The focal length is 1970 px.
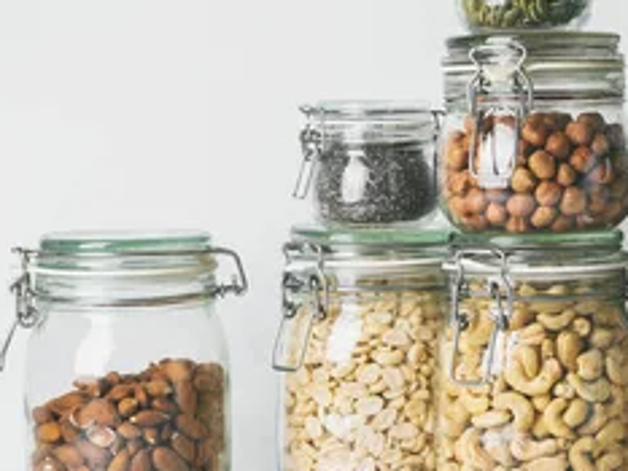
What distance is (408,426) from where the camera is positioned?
140 centimetres

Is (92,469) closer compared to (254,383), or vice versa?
(92,469)

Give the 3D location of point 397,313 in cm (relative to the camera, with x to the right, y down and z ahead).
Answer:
(6, 6, 142)

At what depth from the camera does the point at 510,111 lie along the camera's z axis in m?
1.34

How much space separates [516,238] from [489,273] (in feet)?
0.10

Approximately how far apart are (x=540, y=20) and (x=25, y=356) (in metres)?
0.48

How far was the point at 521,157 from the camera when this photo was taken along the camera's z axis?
4.36ft

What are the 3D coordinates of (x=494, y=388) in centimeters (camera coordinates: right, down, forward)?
(12, 10, 131)

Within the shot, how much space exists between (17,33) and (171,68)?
0.13 metres

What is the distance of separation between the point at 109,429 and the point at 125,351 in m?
0.07

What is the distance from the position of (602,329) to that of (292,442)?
253 mm

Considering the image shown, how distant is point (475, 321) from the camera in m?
1.34

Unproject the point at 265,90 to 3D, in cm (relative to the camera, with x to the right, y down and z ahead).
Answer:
(-4, -12, 163)

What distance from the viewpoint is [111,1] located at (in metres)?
1.64

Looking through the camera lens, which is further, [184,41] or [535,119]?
[184,41]

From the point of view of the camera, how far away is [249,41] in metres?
1.63

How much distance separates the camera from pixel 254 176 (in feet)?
5.36

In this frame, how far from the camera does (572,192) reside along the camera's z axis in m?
1.32

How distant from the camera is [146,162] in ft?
5.38

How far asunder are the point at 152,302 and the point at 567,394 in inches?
12.3
